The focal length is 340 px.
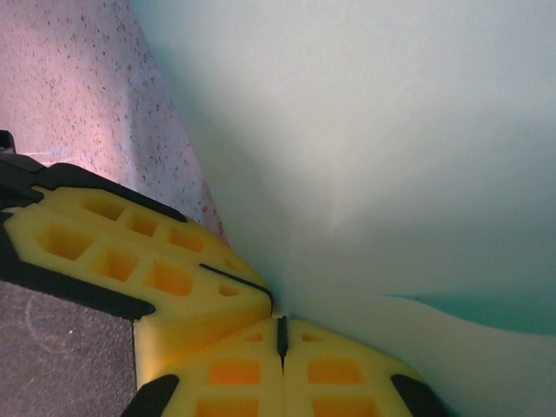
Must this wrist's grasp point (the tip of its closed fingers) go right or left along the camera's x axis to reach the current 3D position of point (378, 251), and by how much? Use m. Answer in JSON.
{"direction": "right", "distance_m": 0.019}

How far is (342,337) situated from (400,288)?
0.021 m

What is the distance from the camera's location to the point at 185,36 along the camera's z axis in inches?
3.90

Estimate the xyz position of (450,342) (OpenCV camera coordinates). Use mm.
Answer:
(31, 24, 62)

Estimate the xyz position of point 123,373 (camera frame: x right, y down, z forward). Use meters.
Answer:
(-0.030, 0.031, 0.065)

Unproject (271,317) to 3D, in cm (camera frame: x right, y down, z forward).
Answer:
(-0.2, 3.1, 9.9)

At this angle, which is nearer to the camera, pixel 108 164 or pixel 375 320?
pixel 375 320

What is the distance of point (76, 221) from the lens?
0.254ft

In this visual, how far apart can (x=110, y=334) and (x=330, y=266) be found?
1.84 inches

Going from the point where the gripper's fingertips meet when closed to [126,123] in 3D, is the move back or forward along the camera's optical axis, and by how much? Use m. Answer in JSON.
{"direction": "forward", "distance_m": 0.050}

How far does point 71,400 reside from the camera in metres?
0.066

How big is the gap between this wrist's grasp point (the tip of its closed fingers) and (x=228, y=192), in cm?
4.4

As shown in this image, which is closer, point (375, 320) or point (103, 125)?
point (375, 320)

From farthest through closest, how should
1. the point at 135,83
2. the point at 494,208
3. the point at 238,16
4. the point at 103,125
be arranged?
the point at 103,125 > the point at 135,83 > the point at 238,16 > the point at 494,208

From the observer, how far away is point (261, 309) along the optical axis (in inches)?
3.46

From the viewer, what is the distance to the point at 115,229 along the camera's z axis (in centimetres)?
8.3

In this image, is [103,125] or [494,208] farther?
[103,125]

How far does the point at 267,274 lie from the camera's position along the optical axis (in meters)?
0.097

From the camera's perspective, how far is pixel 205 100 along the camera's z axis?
99mm

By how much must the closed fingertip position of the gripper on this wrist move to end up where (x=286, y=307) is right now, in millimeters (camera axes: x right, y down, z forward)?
(1, -8, 0)

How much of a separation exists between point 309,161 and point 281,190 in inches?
0.49

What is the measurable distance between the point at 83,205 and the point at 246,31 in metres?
0.060

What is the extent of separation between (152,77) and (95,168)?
3.71 inches

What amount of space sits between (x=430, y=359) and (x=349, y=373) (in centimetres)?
1.6

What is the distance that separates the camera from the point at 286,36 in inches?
2.87

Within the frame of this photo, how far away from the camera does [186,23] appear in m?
0.098

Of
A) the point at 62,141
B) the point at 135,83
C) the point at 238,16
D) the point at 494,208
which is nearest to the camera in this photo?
the point at 494,208
